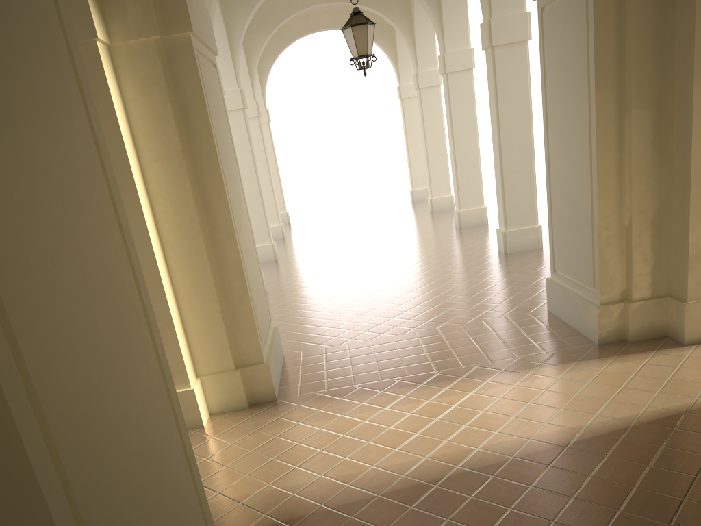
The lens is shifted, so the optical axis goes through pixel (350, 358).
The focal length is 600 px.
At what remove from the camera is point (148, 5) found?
16.7 ft

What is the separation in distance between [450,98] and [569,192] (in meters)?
8.49

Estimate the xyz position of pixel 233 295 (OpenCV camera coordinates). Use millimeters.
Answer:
(-1193, -642, 6093)

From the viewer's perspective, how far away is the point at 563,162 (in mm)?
6637

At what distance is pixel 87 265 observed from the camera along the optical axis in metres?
2.27

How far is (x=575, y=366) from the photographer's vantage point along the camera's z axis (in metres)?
6.00

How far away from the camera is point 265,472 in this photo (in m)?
5.00

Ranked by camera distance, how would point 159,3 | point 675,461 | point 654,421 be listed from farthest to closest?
point 159,3 > point 654,421 > point 675,461

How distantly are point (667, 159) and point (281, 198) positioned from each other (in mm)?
17529

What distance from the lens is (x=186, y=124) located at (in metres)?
5.54

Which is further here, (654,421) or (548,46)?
(548,46)

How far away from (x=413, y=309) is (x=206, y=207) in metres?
3.91

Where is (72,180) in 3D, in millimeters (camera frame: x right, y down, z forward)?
(-1049, -671, 2260)

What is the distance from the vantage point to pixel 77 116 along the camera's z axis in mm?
2413

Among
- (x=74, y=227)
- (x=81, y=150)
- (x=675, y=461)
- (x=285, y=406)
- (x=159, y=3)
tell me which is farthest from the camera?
(x=285, y=406)

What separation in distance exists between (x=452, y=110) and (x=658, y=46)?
30.0 feet

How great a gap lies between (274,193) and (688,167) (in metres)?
14.1

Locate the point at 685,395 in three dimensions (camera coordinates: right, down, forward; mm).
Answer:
(2838, 312, 5076)

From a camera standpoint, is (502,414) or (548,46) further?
(548,46)

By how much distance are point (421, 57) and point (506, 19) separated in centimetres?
770

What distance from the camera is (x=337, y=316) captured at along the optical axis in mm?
9170

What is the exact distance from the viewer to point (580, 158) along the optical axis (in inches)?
244

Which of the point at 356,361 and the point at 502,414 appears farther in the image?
the point at 356,361
